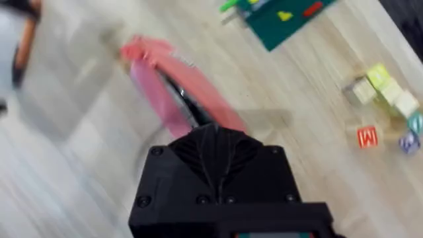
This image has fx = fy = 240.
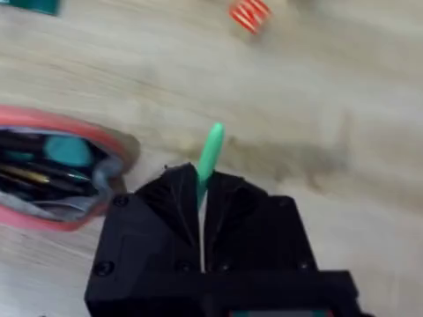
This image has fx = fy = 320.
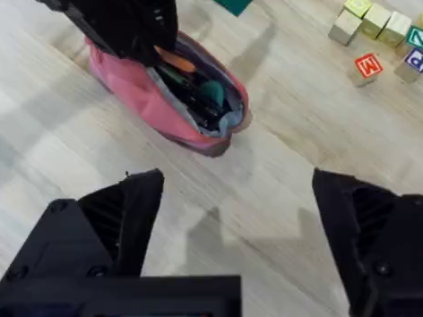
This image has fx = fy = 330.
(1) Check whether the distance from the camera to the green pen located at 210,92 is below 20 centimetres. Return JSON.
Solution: {"answer": false}
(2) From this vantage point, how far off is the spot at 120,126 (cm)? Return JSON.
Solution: {"answer_cm": 45.1}
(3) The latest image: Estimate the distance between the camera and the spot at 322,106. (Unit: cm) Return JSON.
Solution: {"answer_cm": 44.3}
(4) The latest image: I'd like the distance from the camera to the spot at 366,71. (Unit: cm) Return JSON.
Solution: {"answer_cm": 41.9}
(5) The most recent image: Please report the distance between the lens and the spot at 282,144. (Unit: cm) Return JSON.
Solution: {"answer_cm": 43.4}
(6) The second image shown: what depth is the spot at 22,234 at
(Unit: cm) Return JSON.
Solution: {"answer_cm": 31.5}
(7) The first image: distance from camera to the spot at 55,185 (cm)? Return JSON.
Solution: {"answer_cm": 36.9}
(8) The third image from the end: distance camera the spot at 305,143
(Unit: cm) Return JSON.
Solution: {"answer_cm": 39.6}
